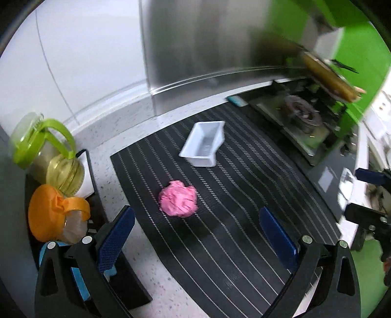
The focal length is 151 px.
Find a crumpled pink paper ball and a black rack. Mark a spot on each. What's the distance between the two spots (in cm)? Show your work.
Crumpled pink paper ball: pixel (178, 202), depth: about 18.2 cm
Black rack: pixel (100, 212), depth: about 20.0 cm
Offset in the image plane: about 13.8 cm
Depth offset = 20.0 - 18.2 = 1.8 cm
Straight-line distance = sqrt(offset in the image plane^2 + depth offset^2) = sqrt(13.8^2 + 1.8^2) = 13.9 cm
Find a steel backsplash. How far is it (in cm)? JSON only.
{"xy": [207, 49], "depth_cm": 25.0}
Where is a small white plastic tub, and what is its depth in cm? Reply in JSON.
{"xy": [202, 144], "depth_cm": 27.5}
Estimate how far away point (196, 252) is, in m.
0.186
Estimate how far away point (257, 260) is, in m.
0.181
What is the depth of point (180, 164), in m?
0.256
